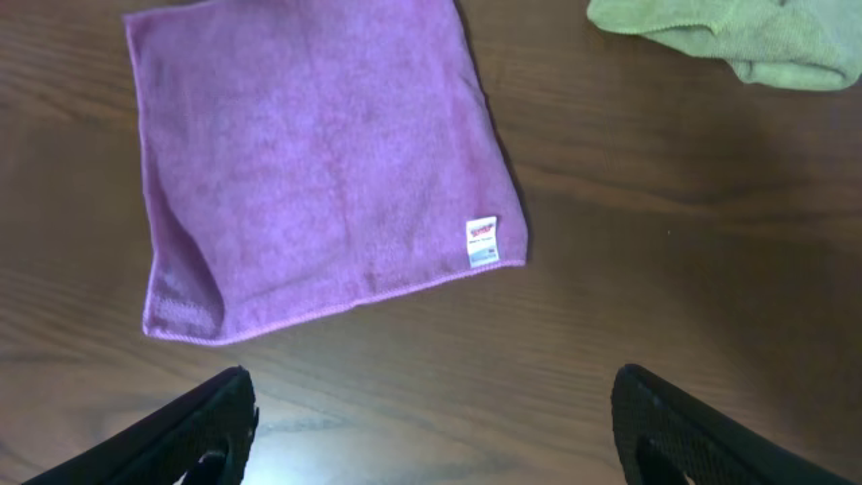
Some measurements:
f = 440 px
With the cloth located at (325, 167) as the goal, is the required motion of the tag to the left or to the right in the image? Left
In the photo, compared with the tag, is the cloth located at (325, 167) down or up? Up
